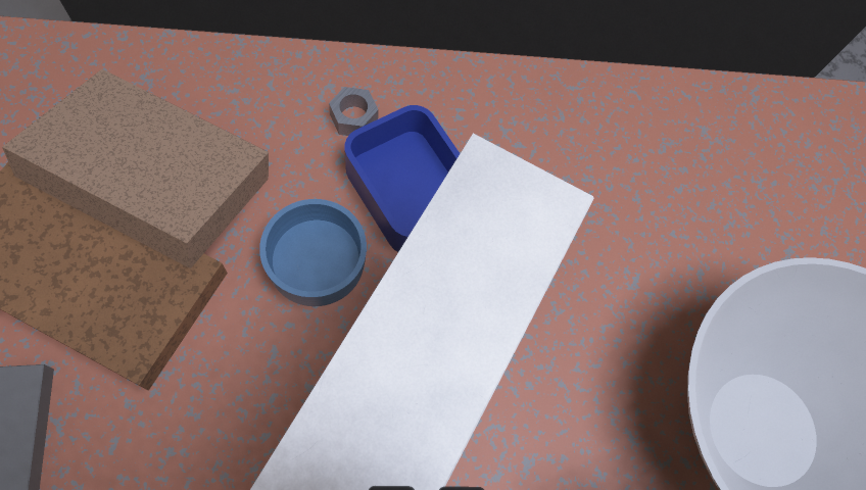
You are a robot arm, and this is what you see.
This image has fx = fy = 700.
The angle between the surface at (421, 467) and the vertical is 90 degrees.
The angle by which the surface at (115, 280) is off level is 0 degrees.
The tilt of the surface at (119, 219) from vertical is 15 degrees.
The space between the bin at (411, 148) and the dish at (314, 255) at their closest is 0.5 in.
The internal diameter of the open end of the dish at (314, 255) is 2.0 in.
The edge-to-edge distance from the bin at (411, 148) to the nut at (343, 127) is 0.3 in.
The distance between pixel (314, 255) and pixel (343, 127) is 3.2 in.
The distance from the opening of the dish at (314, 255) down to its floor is 0.8 in.
